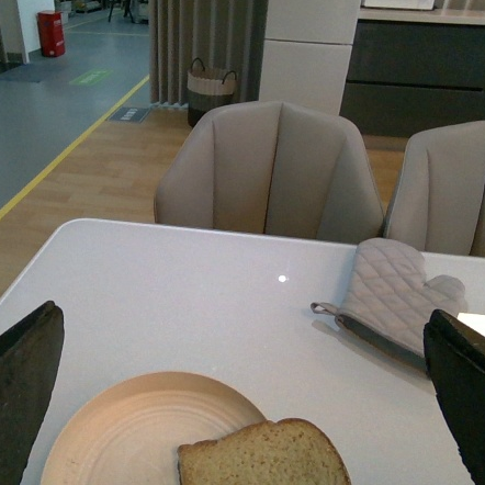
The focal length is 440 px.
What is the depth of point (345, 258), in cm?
74.5
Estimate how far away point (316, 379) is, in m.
0.520
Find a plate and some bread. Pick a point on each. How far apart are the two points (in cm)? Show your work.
Plate: pixel (126, 425), depth ≈ 45.7 cm
Bread: pixel (267, 455), depth ≈ 38.8 cm
Offset in the image plane ≈ 13.7 cm
Depth offset = 45.7 - 38.8 = 6.9 cm
Total distance = √(offset in the image plane² + depth offset²) = √(13.7² + 6.9²) = 15.3 cm
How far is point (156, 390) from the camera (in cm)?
48.5
